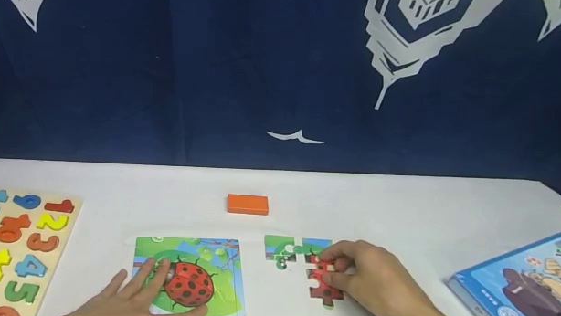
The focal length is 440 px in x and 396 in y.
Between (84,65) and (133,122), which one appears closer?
(84,65)

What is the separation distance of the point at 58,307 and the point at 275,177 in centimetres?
41.4

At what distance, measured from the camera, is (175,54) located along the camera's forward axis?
53.0 centimetres

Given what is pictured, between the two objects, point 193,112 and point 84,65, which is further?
point 193,112

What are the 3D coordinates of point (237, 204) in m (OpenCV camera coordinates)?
(-0.066, 0.080, 0.692)

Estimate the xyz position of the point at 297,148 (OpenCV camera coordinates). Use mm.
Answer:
(25, -17, 731)

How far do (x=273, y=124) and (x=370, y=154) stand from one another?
176 millimetres

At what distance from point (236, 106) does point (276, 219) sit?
0.203 metres

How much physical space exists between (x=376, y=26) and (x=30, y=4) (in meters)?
0.400

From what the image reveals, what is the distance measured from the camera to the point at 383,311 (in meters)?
0.540

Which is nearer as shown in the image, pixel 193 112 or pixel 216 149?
pixel 193 112

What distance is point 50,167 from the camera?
680 millimetres

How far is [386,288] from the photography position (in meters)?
0.544

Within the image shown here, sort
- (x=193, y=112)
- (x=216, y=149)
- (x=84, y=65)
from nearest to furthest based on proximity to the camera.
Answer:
(x=84, y=65) → (x=193, y=112) → (x=216, y=149)

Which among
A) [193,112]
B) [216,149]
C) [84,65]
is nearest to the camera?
[84,65]

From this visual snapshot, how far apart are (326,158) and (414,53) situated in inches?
9.90

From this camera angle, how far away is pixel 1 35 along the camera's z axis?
46.6 centimetres

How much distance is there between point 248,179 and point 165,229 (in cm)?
18.9

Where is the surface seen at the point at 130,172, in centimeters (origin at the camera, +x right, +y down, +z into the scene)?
(-24.9, 3.1, 71.0)

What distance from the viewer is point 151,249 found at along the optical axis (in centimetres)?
61.0

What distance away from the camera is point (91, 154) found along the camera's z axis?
2.260ft

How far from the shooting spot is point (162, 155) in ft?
2.315

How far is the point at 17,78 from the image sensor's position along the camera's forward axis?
52.8cm
